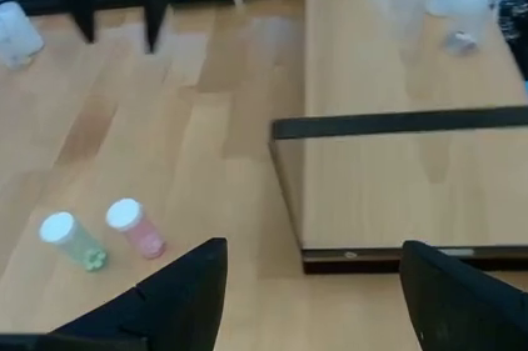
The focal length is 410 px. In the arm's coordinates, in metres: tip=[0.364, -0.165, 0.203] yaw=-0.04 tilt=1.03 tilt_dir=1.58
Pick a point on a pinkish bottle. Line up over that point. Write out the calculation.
Pinkish bottle: at (126, 219)
Going straight down, the gripper lands: below the image
Offset right in the image: about -0.140 m
Offset up in the image: about 0.123 m
Image right, in the arm's axes = (cos(yaw), sin(yaw)) = (cos(-0.04), sin(-0.04)) = (0.999, -0.040)
Image up, in the arm's axes = (-sin(yaw), cos(yaw)) = (0.040, 0.999)
Move = offset right * image right + offset up * image up = -0.140 * (0.999, -0.040) + 0.123 * (0.040, 0.999) = (-0.135, 0.128) m
Goal = tip + move = (0.364, -0.165) + (-0.135, 0.128) = (0.229, -0.037) m
Distance to move = sqrt((-0.135)^2 + 0.128^2) = 0.186 m
Already lined up (within 0.02 m)? 0.186 >= 0.02, so no
